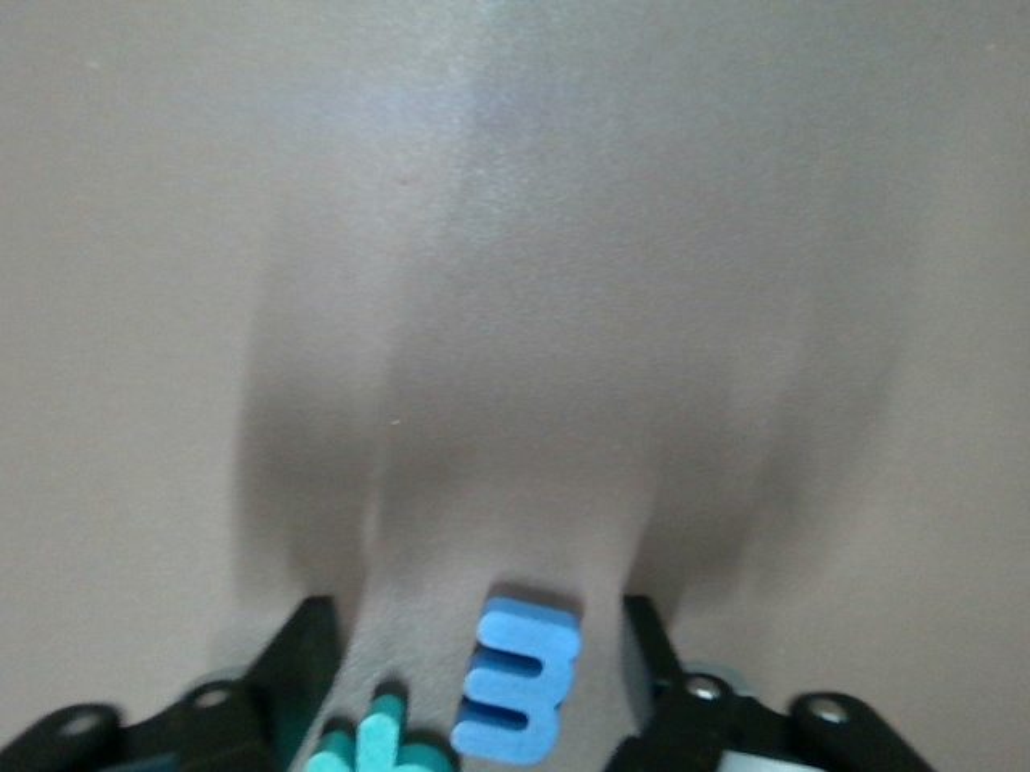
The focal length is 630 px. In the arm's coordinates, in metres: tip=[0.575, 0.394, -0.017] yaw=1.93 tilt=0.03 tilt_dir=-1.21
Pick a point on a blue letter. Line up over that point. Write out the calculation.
Blue letter: pixel (519, 679)
Where the gripper would land: (477, 615)
Error right in the image ~ 0.011 m
Error up in the image ~ -0.006 m
Image right, in the arm's axes = (cos(yaw), sin(yaw)) = (cos(1.93), sin(1.93)) = (-0.352, 0.936)
Image up, in the arm's axes = (-sin(yaw), cos(yaw)) = (-0.936, -0.352)
Move = error right * image right + error up * image up = 0.011 * (-0.352, 0.936) + (-0.006) * (-0.936, -0.352) = (0.002, 0.012) m
Goal = tip + move = (0.575, 0.394) + (0.002, 0.012) = (0.577, 0.406) m
Length of the move = sqrt(0.002**2 + 0.012**2) = 0.012 m
Already lined up (within 0.02 m)? 0.012 < 0.02, so yes
